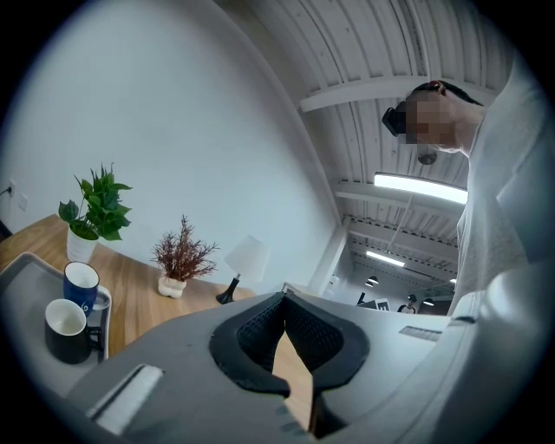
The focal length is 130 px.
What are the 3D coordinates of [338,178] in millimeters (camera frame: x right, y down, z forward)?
(1141, -850, 2319)

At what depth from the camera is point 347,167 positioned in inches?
79.07

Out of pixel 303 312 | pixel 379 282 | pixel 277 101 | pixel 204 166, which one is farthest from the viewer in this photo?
pixel 379 282

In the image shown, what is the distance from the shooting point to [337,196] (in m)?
2.400

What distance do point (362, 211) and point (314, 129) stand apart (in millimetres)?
1953

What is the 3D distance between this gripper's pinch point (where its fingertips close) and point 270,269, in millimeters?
1573

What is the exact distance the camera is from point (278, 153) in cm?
135.6

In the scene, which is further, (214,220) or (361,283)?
(361,283)

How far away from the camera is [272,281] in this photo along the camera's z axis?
1646 mm

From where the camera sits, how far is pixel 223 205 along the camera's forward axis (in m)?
1.043

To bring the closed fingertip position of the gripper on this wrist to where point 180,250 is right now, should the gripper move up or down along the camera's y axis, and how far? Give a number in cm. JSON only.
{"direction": "down", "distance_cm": 4.2}

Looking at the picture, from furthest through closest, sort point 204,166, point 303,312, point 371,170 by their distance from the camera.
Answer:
point 371,170 → point 204,166 → point 303,312

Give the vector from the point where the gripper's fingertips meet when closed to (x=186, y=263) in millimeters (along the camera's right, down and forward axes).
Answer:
(-330, 88, 278)

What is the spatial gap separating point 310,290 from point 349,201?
198.4cm

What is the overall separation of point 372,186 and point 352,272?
9.205ft

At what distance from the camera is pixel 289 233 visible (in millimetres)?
1718

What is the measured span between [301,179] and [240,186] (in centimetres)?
91.2

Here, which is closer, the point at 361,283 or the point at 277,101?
the point at 277,101

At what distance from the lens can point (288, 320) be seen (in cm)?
9.1

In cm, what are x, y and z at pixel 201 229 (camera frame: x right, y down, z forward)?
(-61.0, 5.5, 94.5)

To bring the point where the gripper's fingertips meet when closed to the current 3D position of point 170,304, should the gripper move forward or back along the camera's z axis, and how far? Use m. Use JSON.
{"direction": "forward", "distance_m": 0.219}

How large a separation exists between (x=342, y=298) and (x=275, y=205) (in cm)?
360.3

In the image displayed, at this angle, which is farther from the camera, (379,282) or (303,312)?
(379,282)

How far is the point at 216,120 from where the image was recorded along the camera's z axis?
2.753 ft

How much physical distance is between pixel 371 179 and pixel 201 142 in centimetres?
241.0

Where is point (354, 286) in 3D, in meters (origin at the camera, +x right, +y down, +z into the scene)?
(2.210, 1.895, 3.327)

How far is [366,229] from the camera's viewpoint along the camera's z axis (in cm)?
264.4
